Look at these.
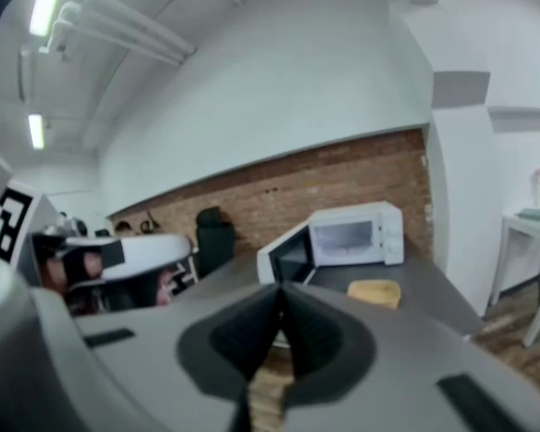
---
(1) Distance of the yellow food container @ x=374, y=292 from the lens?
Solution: 499mm
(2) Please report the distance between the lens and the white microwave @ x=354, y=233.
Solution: 839mm
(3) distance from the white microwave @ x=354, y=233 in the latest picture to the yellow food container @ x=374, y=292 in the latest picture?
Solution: 396mm
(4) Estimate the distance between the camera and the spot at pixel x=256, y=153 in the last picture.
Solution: 1067mm
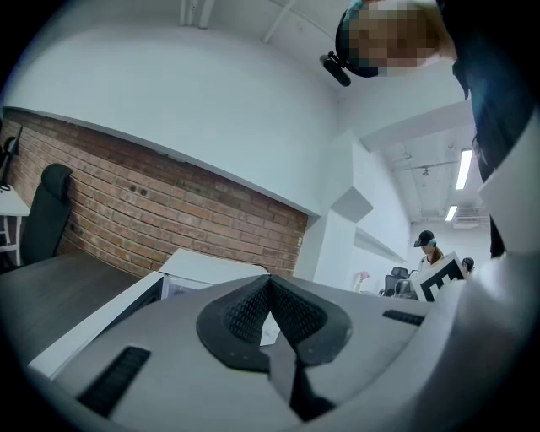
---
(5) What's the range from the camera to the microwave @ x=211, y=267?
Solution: 431mm
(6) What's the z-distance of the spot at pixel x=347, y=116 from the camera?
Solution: 999mm
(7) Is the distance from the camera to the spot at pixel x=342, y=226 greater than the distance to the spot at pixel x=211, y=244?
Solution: Yes
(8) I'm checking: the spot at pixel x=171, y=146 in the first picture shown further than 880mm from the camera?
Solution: Yes
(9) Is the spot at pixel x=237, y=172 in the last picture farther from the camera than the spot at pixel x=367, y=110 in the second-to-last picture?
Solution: No
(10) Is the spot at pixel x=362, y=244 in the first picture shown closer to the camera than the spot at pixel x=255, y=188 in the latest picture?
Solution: No
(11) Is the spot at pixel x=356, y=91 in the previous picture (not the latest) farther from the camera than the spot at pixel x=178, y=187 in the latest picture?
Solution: Yes
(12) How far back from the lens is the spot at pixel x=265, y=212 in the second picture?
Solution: 808mm
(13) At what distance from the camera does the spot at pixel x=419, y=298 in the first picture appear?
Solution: 379mm
